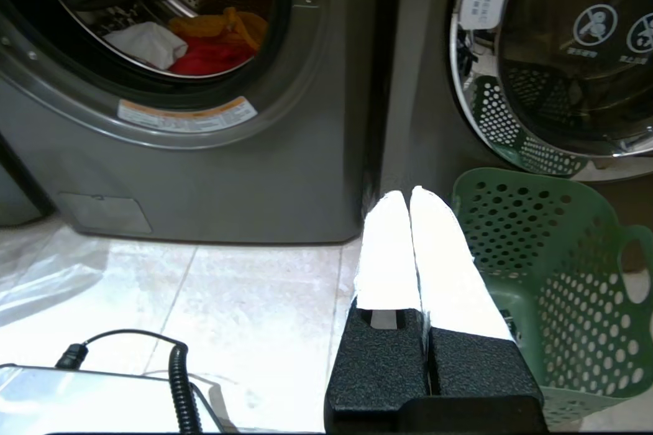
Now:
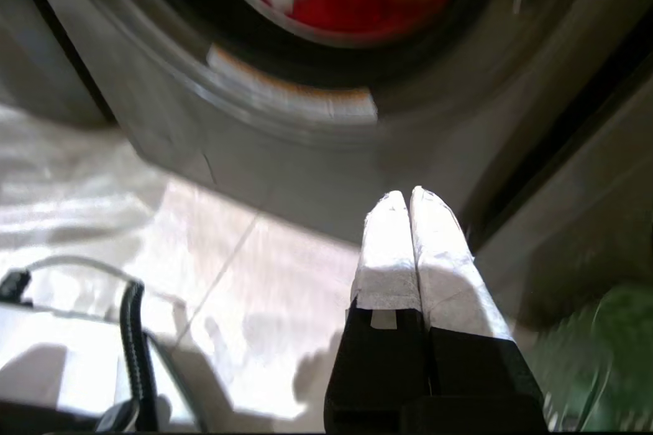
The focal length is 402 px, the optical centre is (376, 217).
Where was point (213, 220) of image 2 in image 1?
[158, 263]
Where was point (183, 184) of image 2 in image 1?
[124, 244]
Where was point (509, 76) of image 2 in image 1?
[323, 45]
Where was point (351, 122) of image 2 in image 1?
[236, 123]
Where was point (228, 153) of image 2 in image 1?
[152, 187]
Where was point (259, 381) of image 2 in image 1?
[229, 372]
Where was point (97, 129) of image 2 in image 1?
[34, 223]
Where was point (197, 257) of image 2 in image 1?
[150, 294]
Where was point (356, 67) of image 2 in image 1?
[228, 84]
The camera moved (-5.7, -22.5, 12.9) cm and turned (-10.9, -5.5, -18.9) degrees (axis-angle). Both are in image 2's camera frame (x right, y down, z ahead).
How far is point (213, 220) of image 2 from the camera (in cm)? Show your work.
Same point in image 1: (158, 263)
Lens distortion: small
Corrected for the turn = (158, 263) rotated by (10.9, 5.5, 18.9) degrees = (212, 123)
Disparity in y = 123 - 220 = -97 px
Pixels from centre = 123 - 217 = -94 px
Depth = (focal length * move down - pixels from centre * move ahead) / disparity = (402 * (-22.5) - (-94) * 12.9) / (-97) = (-9045 - (-1212.6)) / (-97) = -7832.4 / (-97) = 80.7 cm
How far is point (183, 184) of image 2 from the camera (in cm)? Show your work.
Same point in image 1: (124, 244)
Lens distortion: small
Corrected for the turn = (124, 244) rotated by (10.9, 5.5, 18.9) degrees = (186, 94)
Disparity in y = 94 - 184 = -90 px
Pixels from centre = 94 - 217 = -123 px
Depth = (focal length * move down - pixels from centre * move ahead) / disparity = (402 * (-22.5) - (-123) * 12.9) / (-90) = (-9045 - (-1586.7)) / (-90) = -7458.3 / (-90) = 82.9 cm
